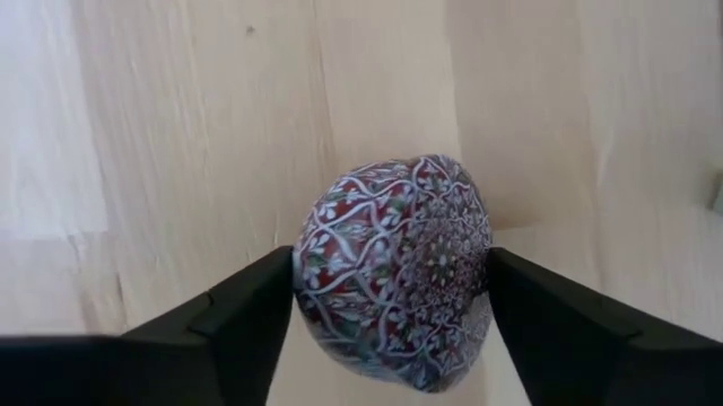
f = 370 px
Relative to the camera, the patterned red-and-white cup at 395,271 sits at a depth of 3.3 inches.
